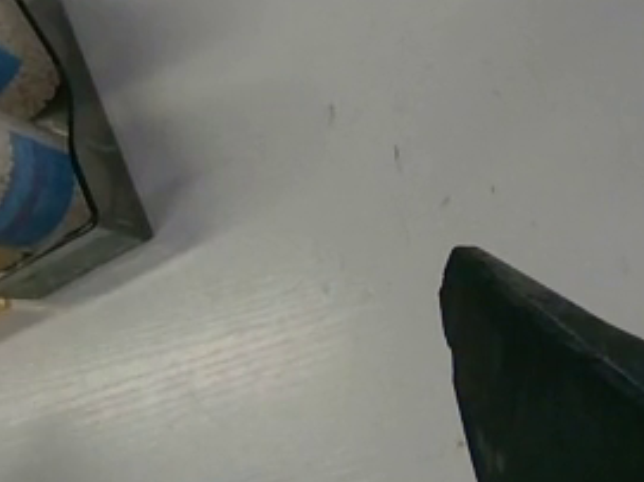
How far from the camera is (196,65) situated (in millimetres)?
447

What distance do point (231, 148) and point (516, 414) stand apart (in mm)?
331

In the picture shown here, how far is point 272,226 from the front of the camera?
42.8 cm

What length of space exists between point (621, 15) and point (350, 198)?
13.7cm

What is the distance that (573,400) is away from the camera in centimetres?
10.2

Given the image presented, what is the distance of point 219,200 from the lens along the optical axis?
43.6cm

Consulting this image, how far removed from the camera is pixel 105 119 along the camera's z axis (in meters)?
0.45

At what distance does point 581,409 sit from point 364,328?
312 millimetres

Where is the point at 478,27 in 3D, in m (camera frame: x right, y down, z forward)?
(0.068, -0.094, 0.413)

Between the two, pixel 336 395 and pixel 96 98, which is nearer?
pixel 336 395

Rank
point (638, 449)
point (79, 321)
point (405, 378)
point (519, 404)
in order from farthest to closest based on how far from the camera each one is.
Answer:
point (79, 321) → point (405, 378) → point (519, 404) → point (638, 449)

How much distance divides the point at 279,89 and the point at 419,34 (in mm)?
69

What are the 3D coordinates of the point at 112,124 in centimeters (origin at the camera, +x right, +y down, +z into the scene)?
(-10.4, -5.8, 45.5)

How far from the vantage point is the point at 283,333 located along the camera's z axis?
421 mm

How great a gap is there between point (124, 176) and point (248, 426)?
12.8 cm

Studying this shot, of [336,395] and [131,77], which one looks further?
[131,77]

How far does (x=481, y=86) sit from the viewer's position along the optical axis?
0.41m

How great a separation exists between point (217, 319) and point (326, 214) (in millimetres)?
69

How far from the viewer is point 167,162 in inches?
17.54

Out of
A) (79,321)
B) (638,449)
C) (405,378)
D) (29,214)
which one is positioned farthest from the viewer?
(79,321)

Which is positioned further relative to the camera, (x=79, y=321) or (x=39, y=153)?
(x=79, y=321)

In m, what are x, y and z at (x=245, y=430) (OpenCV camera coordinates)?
(-0.034, 0.083, 0.420)

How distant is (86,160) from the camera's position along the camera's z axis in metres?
0.41
